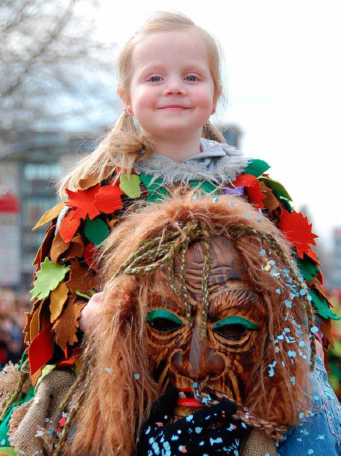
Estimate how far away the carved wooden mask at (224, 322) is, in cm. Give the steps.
Edges: (216, 237), (217, 394)
True span: about 19.3 cm
Apparent span = sqrt((217 - 216)^2 + (394 - 237)^2) = 157 px
Focal length: about 1310 px
Distance from the camera = focal length * true span / apparent span = 1310 * 19.3 / 157 = 161.0 cm
